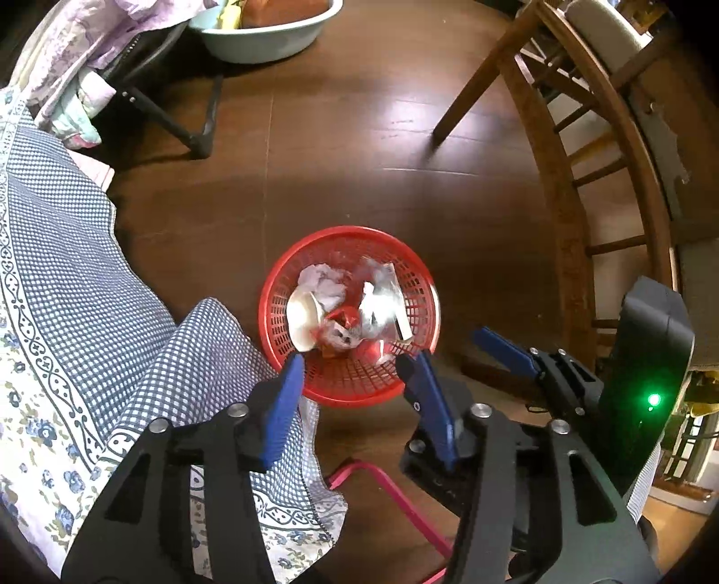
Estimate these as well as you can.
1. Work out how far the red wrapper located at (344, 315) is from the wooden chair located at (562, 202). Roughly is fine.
approximately 31 cm
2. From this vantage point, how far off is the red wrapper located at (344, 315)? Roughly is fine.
approximately 35 cm
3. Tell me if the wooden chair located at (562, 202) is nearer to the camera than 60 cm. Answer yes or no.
yes
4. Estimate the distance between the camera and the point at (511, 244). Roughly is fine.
approximately 57 cm
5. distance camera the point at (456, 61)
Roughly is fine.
approximately 60 cm
